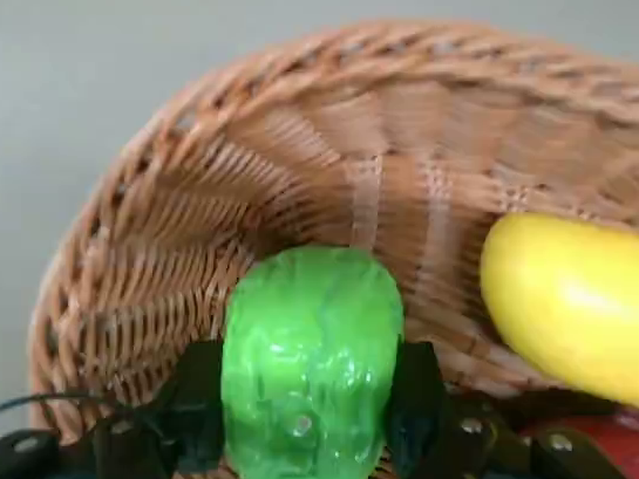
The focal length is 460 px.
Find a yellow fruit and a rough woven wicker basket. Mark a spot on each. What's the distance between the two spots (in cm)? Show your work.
Yellow fruit: pixel (606, 308), depth: about 14.7 cm
Rough woven wicker basket: pixel (385, 138), depth: about 17.9 cm
Offset in the image plane: about 9.2 cm
Depth offset = 17.9 - 14.7 = 3.2 cm
Distance = sqrt(offset in the image plane^2 + depth offset^2) = sqrt(9.2^2 + 3.2^2) = 9.7 cm
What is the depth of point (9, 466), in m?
0.083
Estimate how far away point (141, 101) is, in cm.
20.6
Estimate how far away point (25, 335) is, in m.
0.213
